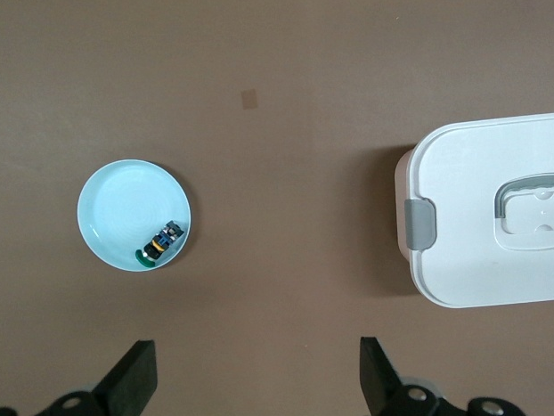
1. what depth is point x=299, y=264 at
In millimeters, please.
589
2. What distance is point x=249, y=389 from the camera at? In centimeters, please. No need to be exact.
62
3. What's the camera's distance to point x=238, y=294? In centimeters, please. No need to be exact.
60
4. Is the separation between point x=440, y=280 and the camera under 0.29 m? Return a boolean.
false
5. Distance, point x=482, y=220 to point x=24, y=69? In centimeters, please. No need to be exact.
71
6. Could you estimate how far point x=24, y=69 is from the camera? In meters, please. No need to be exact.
0.56
